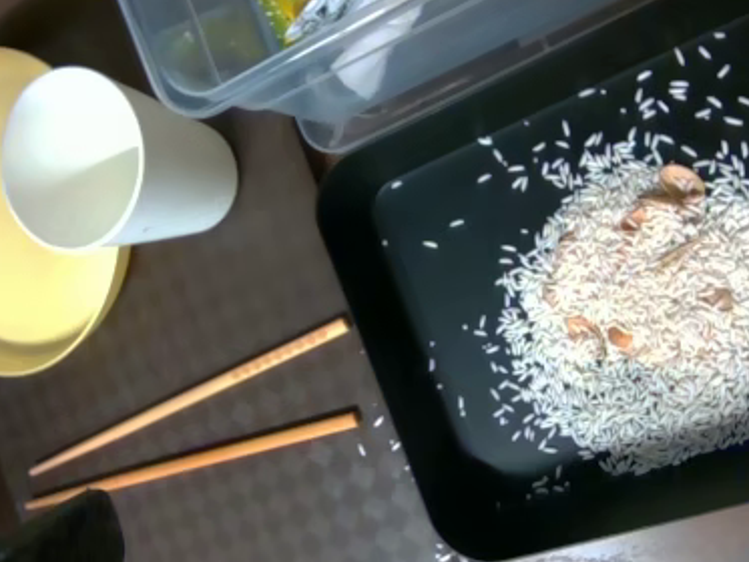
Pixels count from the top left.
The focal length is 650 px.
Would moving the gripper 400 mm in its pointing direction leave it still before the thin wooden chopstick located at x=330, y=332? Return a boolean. False
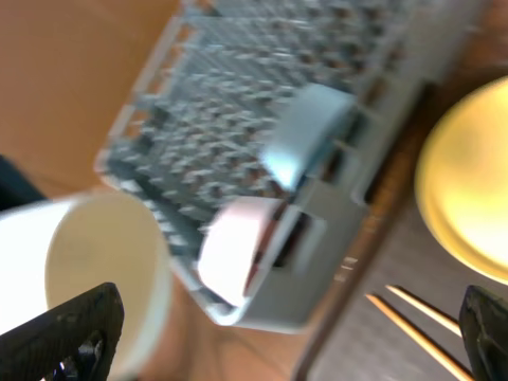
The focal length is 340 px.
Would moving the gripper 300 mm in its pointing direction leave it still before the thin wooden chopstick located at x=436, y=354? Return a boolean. False
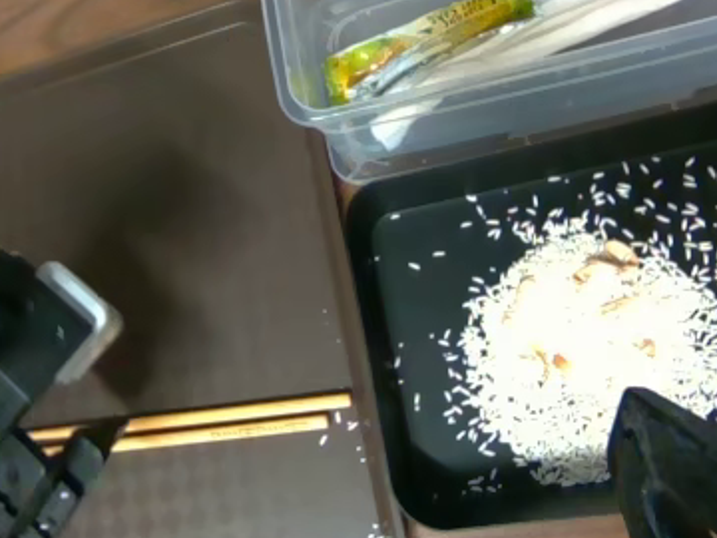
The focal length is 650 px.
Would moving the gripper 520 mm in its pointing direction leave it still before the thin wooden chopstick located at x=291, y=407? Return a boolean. False
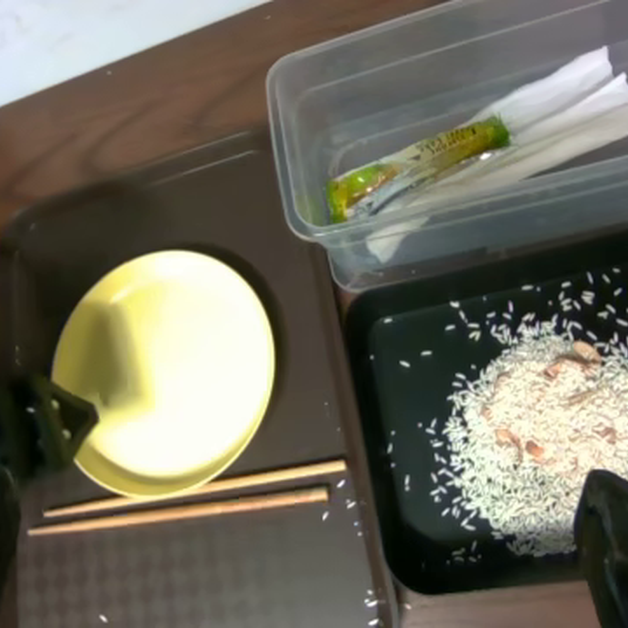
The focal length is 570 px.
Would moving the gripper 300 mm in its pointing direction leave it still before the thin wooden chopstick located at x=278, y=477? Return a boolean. False
